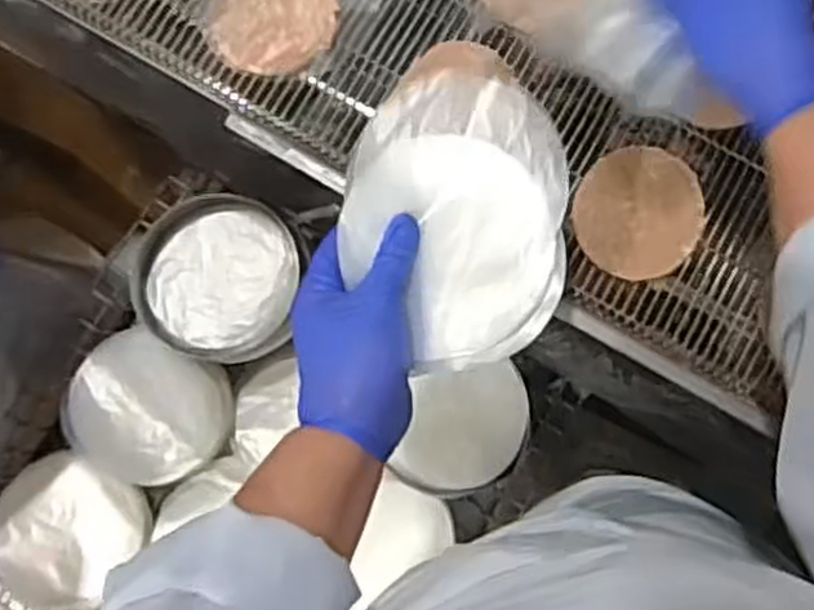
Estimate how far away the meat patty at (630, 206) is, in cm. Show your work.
Endpoints: (637, 145), (637, 283)
Actual span ≈ 8.9 cm
Span in the image = 283 - 145 = 138 px
Focal length ≈ 880 px
Distance from the camera = focal length × actual span / span in the image = 880 × 8.9 / 138 = 56.8 cm
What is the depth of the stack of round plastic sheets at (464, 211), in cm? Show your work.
Endpoints: (455, 70), (455, 371)
Actual span ≈ 16.9 cm
Span in the image = 371 - 70 = 301 px
Distance from the camera = focal length × actual span / span in the image = 880 × 16.9 / 301 = 49.4 cm
